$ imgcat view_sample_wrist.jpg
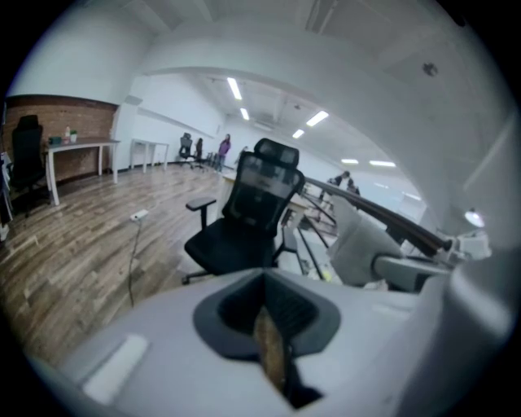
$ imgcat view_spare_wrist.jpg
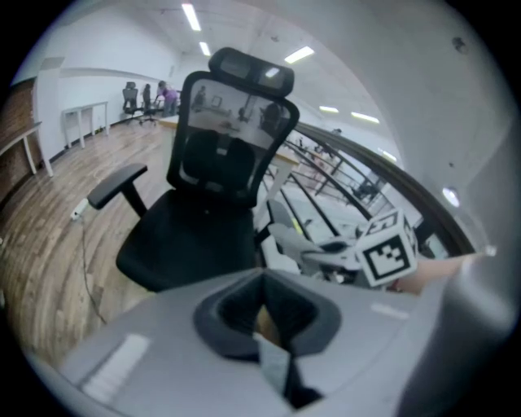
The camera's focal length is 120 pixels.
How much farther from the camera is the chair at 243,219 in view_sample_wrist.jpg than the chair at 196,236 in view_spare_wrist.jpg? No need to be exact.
0.5 metres
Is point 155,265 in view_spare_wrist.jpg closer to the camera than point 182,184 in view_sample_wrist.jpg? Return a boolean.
true
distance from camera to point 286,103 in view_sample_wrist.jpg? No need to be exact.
roughly 3.6 metres
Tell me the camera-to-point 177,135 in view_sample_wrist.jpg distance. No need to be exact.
roughly 3.1 metres
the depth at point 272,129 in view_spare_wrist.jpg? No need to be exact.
roughly 0.5 metres
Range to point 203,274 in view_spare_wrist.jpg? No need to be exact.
roughly 0.3 metres
